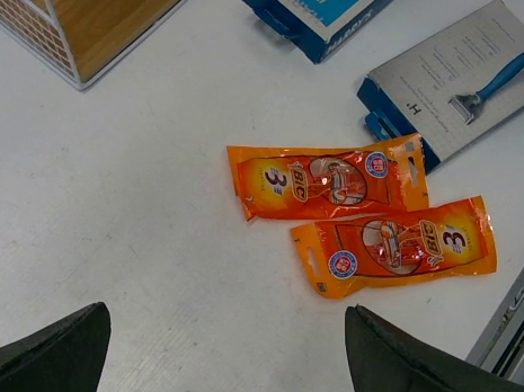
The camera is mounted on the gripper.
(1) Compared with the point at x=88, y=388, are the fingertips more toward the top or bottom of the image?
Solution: top
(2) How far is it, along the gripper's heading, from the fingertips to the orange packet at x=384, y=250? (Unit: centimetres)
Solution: ~17.9 cm
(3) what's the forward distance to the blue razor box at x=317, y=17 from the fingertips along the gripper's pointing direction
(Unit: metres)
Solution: ~0.386 m
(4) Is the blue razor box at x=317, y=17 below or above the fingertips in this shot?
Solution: above
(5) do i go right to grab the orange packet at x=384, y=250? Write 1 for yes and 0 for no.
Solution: 1
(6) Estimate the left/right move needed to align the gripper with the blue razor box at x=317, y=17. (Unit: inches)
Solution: 2.9 in right
